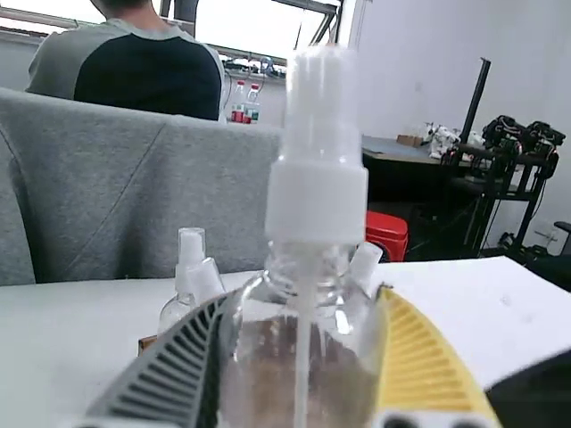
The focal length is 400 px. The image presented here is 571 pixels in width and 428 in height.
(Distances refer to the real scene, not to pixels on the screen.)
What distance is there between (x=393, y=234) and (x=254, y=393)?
173.5cm

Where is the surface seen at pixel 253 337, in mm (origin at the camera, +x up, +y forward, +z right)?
(-29, 97, -8)

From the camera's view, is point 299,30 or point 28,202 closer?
point 28,202

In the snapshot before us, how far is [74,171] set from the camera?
0.453m

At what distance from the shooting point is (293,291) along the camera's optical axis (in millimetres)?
95

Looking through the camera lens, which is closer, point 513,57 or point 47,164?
point 47,164

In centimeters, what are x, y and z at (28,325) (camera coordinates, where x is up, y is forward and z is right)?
(-10.8, 39.4, -25.2)

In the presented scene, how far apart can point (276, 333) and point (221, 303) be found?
0.062ft

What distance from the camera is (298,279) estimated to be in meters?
0.095

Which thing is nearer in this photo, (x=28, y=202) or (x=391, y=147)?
(x=28, y=202)

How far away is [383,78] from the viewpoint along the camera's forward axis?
2390 mm

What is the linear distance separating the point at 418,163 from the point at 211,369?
219.4 centimetres

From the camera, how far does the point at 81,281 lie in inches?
18.92

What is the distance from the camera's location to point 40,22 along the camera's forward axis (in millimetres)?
1791

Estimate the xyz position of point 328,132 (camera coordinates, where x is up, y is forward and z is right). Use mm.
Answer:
(18, 90, 9)

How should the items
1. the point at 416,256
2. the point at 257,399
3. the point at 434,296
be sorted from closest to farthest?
the point at 257,399 → the point at 434,296 → the point at 416,256

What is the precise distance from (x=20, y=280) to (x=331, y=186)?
506 mm

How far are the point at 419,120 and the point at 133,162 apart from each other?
2.380m

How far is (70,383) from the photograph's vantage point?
0.334 metres

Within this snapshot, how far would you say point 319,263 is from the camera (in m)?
0.094

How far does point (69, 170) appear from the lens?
45.1cm

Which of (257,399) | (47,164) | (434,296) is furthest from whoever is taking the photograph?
(434,296)

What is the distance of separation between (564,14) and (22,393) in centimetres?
291.3
